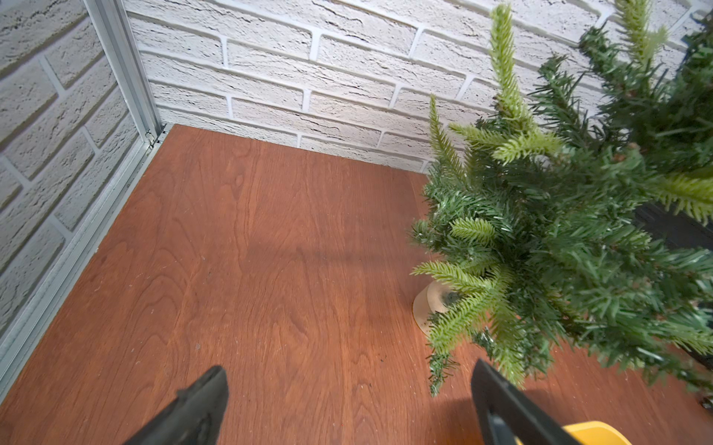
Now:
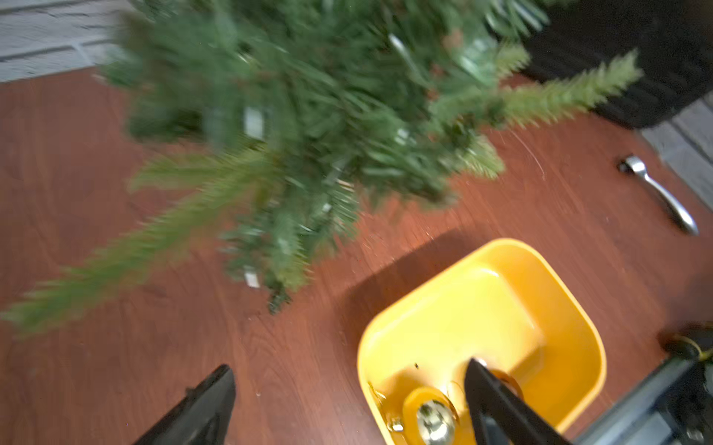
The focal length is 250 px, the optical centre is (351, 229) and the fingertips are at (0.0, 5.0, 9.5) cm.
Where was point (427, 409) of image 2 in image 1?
out of view
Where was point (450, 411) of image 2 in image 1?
out of view
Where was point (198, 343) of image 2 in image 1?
[318, 388]
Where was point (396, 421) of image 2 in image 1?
out of view
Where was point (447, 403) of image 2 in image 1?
out of view
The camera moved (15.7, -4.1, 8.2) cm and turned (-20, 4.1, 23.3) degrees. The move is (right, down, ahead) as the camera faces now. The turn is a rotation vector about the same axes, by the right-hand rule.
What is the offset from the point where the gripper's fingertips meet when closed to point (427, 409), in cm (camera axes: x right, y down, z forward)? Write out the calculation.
In image 1: out of view, so can't triangulate
Depth by eye ≈ 24.5 cm
Right of the camera ≈ 7.5 cm
Down from the camera ≈ 16.6 cm
From the fingertips = (right, down, depth) - fingertips = (7.5, 16.6, 24.5) - (0.0, 5.0, 9.5) = (7.5, 11.6, 15.0) cm
Between the fingers? no
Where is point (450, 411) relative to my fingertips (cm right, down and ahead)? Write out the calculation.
In image 1: out of view, so can't triangulate
Depth by eye ≈ 24.4 cm
Right of the camera ≈ 9.7 cm
Down from the camera ≈ 16.6 cm
From the fingertips = (right, down, depth) - fingertips = (9.7, 16.6, 24.4) - (0.0, 5.0, 9.5) = (9.7, 11.6, 14.9) cm
Between the fingers? no
